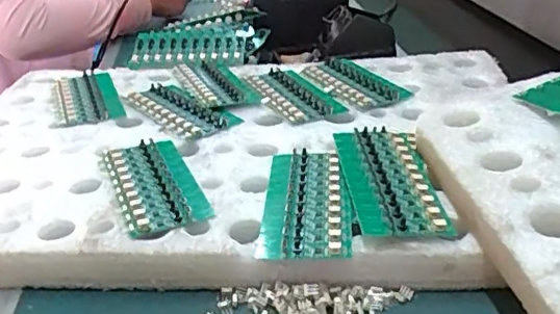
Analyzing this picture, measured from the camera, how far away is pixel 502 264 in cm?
35.3

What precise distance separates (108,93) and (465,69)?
0.39 meters

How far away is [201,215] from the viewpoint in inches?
17.15

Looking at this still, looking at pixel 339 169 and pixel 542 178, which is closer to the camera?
pixel 542 178

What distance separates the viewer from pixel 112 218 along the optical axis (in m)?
0.43

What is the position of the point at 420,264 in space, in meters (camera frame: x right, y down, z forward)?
(0.092, 0.071, 0.390)

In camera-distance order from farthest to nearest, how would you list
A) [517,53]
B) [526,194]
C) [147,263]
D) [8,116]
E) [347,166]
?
[517,53] → [8,116] → [347,166] → [147,263] → [526,194]

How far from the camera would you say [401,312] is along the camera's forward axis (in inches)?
15.02

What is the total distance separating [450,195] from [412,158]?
49 millimetres

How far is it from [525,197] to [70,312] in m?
0.31

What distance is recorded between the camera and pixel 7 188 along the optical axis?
0.49m

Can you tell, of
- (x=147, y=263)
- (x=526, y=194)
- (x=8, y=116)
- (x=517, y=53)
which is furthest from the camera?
(x=517, y=53)

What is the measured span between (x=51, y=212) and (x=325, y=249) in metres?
0.21

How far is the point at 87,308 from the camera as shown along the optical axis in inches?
16.00

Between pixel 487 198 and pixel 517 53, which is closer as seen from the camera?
pixel 487 198

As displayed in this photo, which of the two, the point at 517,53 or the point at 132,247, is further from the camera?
the point at 517,53

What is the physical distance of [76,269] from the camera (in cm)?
40.9

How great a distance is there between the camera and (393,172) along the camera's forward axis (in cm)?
44.9

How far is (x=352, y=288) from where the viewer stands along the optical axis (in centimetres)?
39.1

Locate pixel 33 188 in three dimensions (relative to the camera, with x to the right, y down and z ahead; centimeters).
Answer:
(-20.3, 2.6, 48.7)

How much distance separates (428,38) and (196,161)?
1.780 ft

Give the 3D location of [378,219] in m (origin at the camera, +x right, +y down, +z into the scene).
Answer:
(0.067, 0.043, 0.401)

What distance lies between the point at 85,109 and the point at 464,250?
0.41 metres
